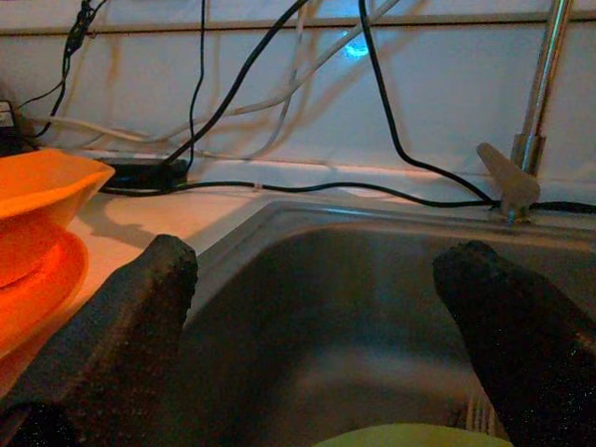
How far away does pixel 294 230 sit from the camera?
1.240 ft

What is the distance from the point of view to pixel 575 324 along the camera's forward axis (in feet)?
0.211

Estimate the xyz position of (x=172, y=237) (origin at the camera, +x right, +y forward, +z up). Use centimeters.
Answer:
(-3.2, 9.6, -0.5)

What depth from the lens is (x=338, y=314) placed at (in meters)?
0.405

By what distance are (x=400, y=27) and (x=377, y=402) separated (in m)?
0.389

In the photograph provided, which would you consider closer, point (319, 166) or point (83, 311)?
point (83, 311)

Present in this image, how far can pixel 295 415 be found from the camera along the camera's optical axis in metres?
0.369

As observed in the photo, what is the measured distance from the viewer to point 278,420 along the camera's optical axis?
360mm

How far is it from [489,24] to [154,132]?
42.4cm

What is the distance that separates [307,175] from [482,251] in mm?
396

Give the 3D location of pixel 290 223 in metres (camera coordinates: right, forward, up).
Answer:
(-0.007, 0.390, -0.004)

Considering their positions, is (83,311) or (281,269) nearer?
(83,311)

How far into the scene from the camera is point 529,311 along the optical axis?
7.1cm

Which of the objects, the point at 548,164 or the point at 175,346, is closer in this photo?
the point at 175,346

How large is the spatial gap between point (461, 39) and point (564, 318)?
39.3cm

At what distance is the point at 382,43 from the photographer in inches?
15.92

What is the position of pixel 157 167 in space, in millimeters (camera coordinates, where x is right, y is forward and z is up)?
(-181, 490, 68)

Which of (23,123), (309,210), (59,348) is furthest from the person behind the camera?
(23,123)

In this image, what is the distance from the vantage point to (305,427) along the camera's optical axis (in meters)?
0.364

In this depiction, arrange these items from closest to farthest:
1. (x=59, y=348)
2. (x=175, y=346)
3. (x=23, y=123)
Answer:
(x=59, y=348)
(x=175, y=346)
(x=23, y=123)

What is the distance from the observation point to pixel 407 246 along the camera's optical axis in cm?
38.0

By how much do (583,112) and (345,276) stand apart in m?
0.294

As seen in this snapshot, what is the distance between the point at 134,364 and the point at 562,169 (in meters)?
0.472
